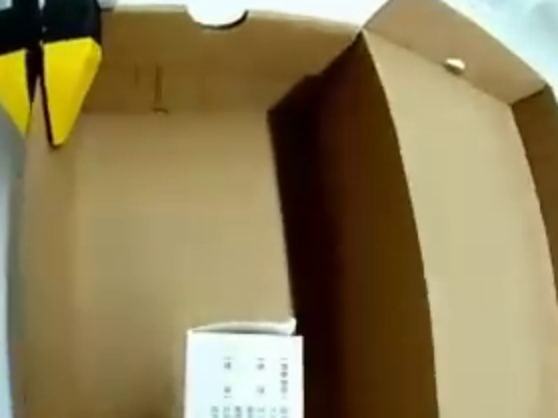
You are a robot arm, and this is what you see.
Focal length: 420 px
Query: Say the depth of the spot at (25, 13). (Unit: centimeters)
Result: About 14.8 centimeters.
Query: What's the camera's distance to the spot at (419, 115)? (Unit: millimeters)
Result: 208 millimeters.
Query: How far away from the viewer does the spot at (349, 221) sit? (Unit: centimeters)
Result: I'd estimate 23.1 centimeters.
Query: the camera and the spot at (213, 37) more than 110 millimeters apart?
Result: yes
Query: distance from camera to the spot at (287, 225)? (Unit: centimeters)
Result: It's 25.8 centimeters away.
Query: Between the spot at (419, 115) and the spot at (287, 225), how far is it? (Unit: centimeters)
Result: Around 10.4 centimeters.
